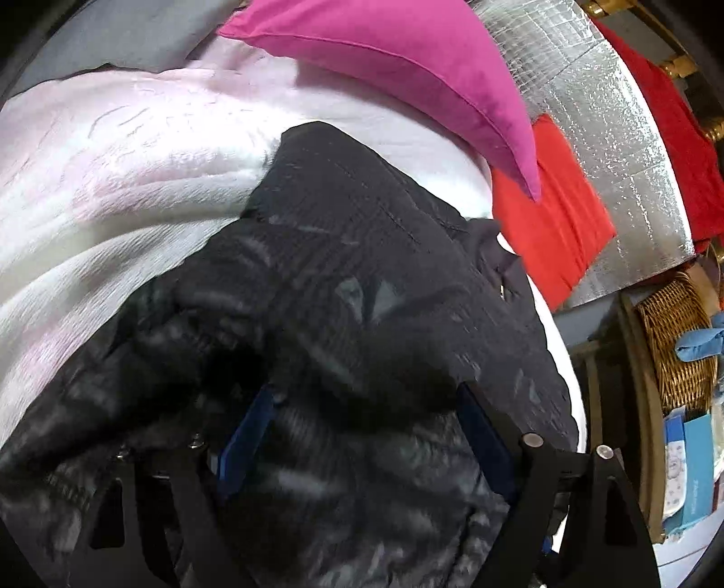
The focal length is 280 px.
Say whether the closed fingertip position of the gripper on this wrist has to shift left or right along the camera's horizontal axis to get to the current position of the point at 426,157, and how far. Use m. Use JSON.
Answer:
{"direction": "right", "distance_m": 0.084}

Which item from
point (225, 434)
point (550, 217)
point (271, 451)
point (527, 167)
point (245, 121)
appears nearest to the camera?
point (225, 434)

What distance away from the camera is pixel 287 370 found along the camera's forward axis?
105 mm

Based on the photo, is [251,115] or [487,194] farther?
[487,194]

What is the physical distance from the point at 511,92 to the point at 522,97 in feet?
1.57

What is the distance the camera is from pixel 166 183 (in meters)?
0.10

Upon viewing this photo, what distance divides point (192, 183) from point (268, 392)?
11.2cm

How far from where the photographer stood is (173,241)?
0.340 feet

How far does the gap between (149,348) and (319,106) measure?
0.926ft

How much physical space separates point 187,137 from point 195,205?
5.6 cm

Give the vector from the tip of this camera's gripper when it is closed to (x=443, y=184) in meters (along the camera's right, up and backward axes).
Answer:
(0.109, 0.202, -0.204)

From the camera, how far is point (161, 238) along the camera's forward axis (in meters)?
0.10

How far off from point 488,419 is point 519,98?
0.44 metres

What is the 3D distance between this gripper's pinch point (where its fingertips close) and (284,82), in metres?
0.31

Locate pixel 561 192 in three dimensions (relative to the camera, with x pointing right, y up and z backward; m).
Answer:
(0.526, 0.309, -0.545)

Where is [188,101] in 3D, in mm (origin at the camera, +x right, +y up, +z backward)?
(-127, 152, -130)

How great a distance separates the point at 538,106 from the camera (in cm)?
50.0

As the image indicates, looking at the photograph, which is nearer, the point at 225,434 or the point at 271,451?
the point at 225,434

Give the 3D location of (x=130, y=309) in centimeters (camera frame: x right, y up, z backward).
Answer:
(-8.5, 0.0, -7.6)

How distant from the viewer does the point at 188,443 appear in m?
0.06

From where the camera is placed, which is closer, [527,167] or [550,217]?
[527,167]

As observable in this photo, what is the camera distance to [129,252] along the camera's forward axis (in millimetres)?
87

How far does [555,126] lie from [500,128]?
49.7cm

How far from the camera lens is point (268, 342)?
0.10 meters

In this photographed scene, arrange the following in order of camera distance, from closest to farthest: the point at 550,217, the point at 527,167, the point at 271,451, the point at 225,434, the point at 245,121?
the point at 225,434 < the point at 271,451 < the point at 245,121 < the point at 527,167 < the point at 550,217

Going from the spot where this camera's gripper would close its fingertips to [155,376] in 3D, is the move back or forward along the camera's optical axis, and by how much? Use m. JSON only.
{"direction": "back", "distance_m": 0.056}

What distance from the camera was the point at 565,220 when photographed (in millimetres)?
562
